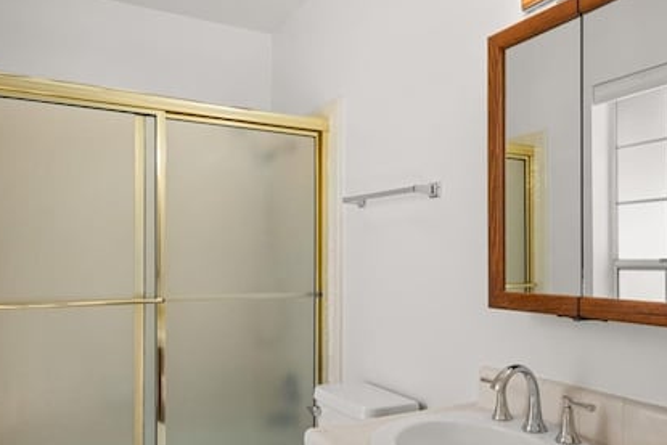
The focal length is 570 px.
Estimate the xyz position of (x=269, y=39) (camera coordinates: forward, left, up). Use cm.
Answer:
(318, 34, 98)

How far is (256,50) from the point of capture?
10.3 feet

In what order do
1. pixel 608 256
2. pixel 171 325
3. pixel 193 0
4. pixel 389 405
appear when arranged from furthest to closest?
pixel 193 0
pixel 171 325
pixel 389 405
pixel 608 256

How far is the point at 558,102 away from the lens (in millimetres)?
1339

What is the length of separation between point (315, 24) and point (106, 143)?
3.56ft

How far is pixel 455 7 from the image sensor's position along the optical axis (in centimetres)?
175

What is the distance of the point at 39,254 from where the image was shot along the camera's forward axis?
81.6 inches

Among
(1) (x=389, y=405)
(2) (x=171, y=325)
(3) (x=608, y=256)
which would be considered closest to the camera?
(3) (x=608, y=256)

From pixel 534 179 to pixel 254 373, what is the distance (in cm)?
150

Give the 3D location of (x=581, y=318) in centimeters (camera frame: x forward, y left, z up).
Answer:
(122, -54, -21)

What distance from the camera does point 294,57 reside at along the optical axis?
9.50 feet

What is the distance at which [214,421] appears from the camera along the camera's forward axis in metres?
2.30

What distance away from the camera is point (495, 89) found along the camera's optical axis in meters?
1.48

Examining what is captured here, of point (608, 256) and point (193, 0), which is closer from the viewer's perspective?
point (608, 256)

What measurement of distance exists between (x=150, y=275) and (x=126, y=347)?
0.93 feet

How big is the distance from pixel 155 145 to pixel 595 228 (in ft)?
5.45

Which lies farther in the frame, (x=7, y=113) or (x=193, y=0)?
(x=193, y=0)

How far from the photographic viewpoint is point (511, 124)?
1.44 meters

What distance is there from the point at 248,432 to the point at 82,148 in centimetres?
129

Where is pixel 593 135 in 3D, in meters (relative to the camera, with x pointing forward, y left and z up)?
(1.25, -0.57, 0.19)

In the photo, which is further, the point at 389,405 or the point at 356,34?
the point at 356,34

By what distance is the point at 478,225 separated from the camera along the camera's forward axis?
160 centimetres

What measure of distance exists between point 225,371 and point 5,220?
97 centimetres
